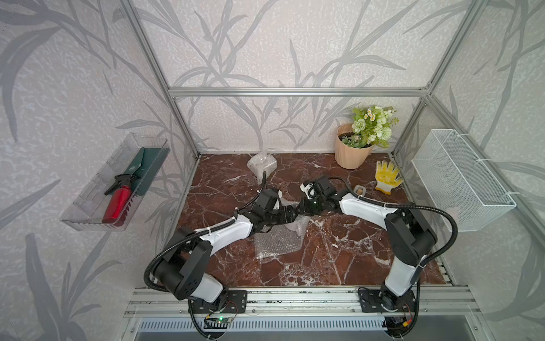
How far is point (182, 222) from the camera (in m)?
0.95
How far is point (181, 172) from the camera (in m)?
1.12
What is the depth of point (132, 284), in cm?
77.5
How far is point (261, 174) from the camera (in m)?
1.03
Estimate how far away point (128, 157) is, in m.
0.75
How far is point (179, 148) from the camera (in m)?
1.10
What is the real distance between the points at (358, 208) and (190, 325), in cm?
68.5
